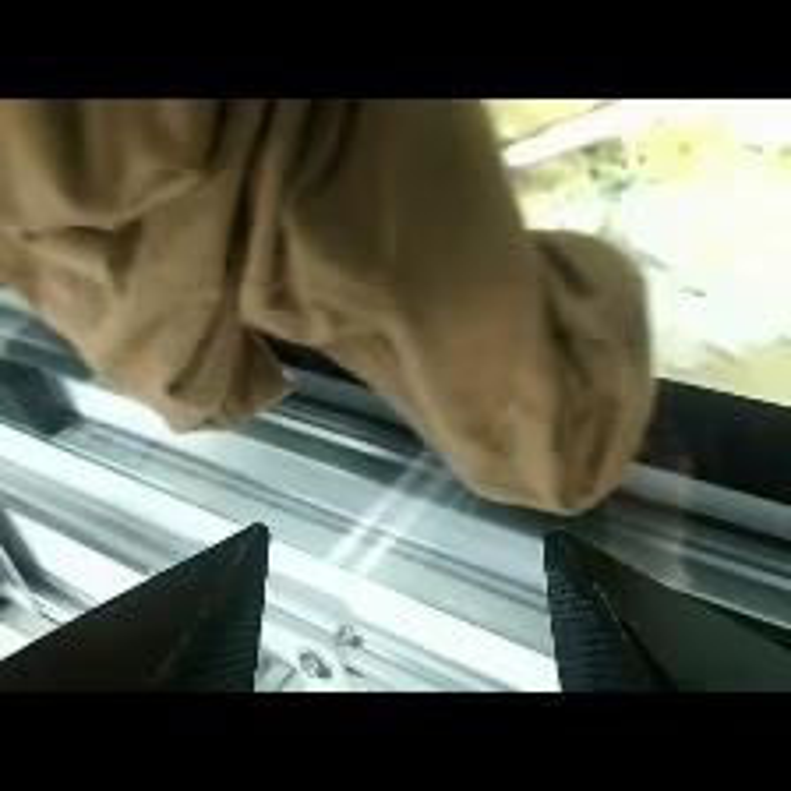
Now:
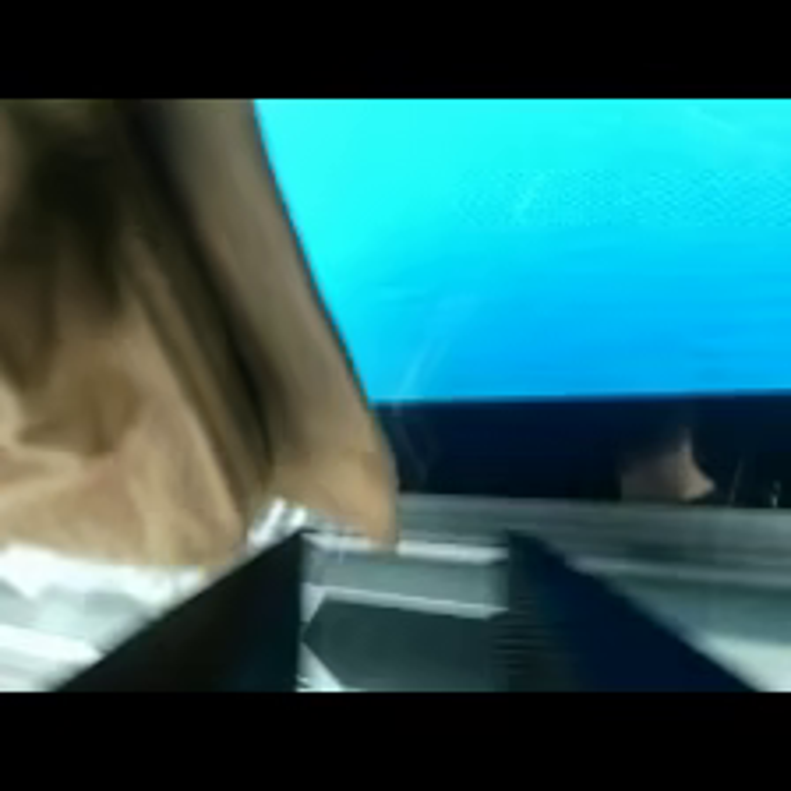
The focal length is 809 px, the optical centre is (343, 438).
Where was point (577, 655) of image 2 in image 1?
on the gripper
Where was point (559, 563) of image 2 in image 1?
on the gripper
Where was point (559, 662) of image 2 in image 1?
on the gripper
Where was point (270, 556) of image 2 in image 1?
on the gripper
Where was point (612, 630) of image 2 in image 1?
on the gripper
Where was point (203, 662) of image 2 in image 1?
on the gripper
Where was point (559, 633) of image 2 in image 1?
on the gripper
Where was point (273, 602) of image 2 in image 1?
on the gripper
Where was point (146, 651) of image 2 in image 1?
on the gripper
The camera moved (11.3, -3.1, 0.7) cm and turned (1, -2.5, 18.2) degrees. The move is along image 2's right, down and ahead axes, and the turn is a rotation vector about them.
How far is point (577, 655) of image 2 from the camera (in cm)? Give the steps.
Match in image 1: it moves with the camera, so can't triangulate
Estimated depth ≈ 12.5 cm
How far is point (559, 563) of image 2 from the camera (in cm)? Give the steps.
Match in image 1: it moves with the camera, so can't triangulate
Estimated depth ≈ 15.0 cm
